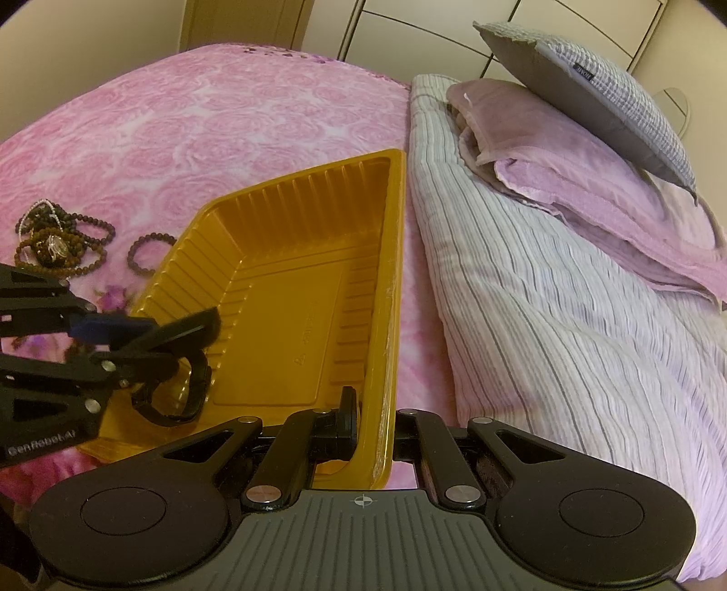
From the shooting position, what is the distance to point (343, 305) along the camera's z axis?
0.241 metres

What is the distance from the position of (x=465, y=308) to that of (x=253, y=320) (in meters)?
0.172

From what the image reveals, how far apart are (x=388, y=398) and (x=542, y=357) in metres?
0.151

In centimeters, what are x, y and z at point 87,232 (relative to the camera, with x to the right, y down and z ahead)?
(-30.7, -9.0, 27.9)

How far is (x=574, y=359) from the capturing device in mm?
202

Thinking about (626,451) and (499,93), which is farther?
(499,93)

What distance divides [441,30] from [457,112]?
1561 millimetres

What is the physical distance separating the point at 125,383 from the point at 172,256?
0.151 metres

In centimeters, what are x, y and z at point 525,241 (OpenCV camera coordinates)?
(16.1, -7.1, 30.2)

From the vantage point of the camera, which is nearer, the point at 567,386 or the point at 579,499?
the point at 579,499

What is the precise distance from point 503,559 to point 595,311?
0.994 ft

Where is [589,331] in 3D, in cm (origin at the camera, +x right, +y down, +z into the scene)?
(19.3, 1.5, 24.0)

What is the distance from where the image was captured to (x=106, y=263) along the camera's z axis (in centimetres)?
26.7

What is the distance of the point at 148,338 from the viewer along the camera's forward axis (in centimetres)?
15.7

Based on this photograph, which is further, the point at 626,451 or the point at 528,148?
the point at 528,148

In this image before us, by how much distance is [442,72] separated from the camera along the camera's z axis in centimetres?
170.0

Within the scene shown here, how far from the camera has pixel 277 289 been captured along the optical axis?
0.277 m

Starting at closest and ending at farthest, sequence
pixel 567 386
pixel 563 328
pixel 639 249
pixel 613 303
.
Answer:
pixel 567 386, pixel 563 328, pixel 613 303, pixel 639 249

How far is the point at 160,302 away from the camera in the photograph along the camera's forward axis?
22.8 centimetres

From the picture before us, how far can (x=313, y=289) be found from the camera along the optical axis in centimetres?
26.3

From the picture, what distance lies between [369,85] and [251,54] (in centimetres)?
43.2

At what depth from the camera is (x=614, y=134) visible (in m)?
0.357

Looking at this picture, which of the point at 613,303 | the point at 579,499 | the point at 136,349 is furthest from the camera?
the point at 613,303
